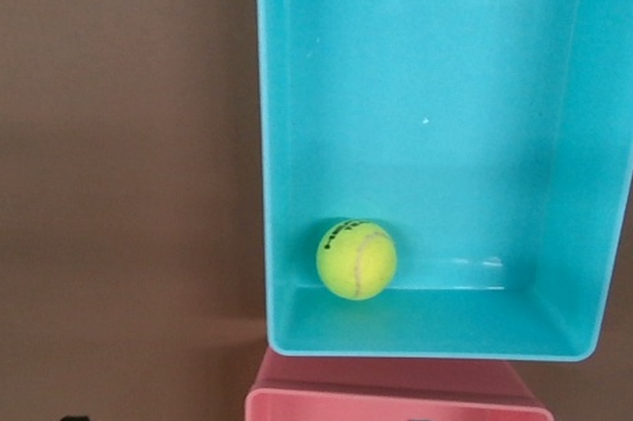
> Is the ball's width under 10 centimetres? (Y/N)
Y
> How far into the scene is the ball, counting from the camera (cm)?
42.1
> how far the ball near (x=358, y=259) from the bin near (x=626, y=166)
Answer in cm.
19.3
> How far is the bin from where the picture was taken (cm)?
34.9
